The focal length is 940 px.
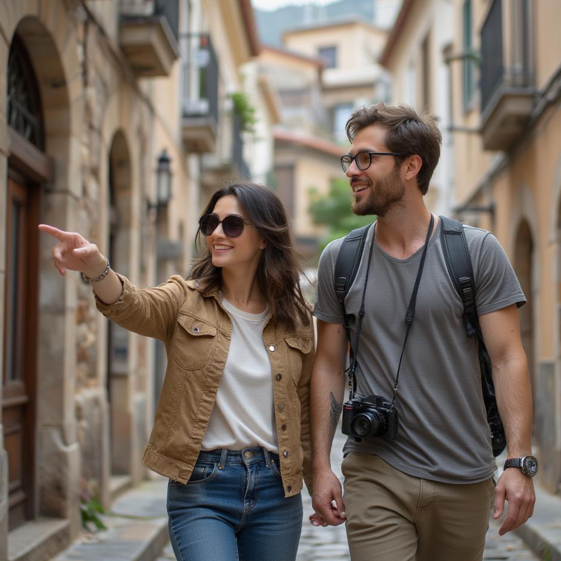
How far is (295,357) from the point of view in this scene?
3.42m

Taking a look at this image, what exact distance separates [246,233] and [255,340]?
1.30 ft

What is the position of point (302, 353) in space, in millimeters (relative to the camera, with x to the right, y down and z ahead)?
(80, 271, 3472)

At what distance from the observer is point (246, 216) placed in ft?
11.3

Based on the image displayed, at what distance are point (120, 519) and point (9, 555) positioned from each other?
232cm

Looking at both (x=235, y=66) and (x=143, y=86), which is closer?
(x=143, y=86)

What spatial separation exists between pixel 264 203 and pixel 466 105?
40.9 ft

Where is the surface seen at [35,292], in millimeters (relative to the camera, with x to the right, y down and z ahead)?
(-1793, 89, 6898)

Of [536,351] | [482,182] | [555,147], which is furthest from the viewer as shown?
[482,182]

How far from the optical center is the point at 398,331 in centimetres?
334

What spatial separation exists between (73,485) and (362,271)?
418 cm

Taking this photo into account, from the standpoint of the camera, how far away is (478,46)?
14.3 metres

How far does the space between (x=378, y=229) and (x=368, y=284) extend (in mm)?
233

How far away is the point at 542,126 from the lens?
980 centimetres

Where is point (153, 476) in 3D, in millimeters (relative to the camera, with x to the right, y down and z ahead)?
(-1455, 2253, 10821)

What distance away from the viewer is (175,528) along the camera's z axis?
3.15 m

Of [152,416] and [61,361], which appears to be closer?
[61,361]

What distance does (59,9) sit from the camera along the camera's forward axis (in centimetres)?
670

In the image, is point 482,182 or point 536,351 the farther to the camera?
point 482,182

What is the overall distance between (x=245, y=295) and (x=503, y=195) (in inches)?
384

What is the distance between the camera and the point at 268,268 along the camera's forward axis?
3506mm

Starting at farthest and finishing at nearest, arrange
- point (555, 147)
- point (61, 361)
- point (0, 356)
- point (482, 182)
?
point (482, 182) → point (555, 147) → point (61, 361) → point (0, 356)

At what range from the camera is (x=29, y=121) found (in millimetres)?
6854
